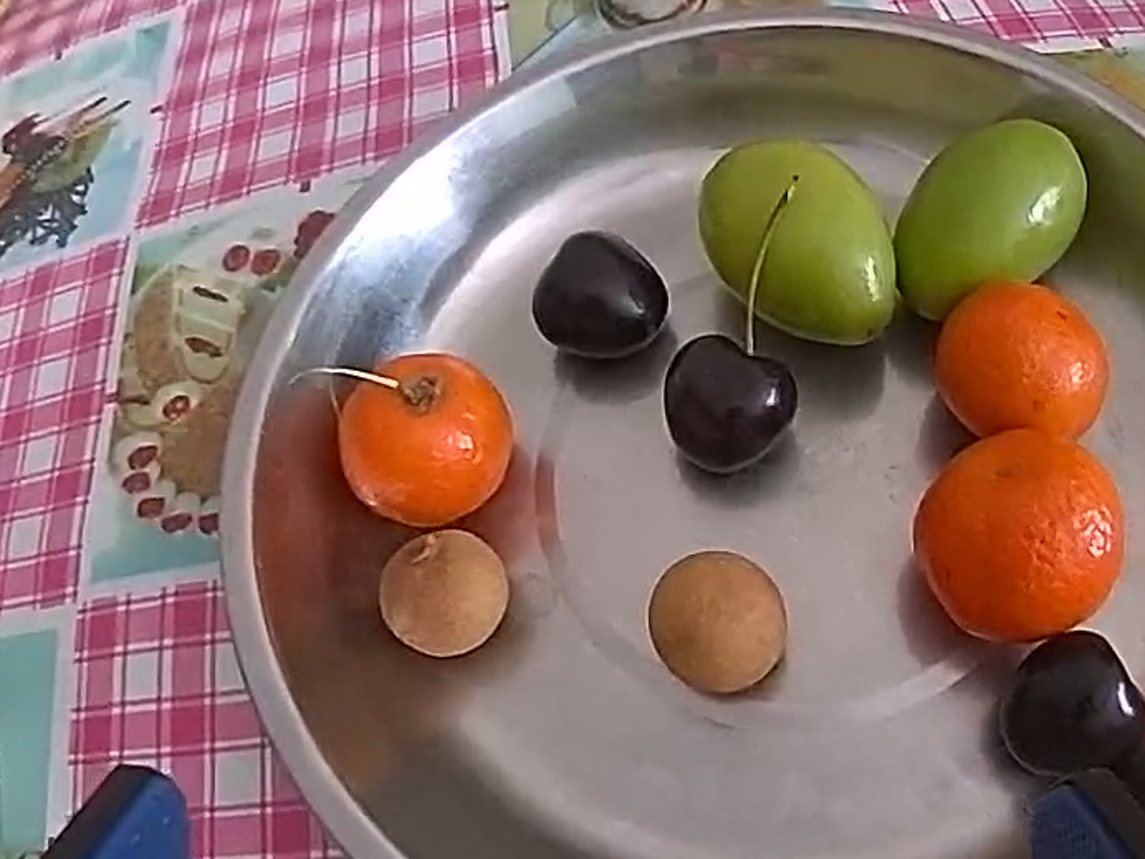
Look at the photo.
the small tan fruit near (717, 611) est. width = 2.6 centimeters.
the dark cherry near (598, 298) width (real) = 3.0 centimeters.
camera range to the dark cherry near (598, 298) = 22.7 centimeters.
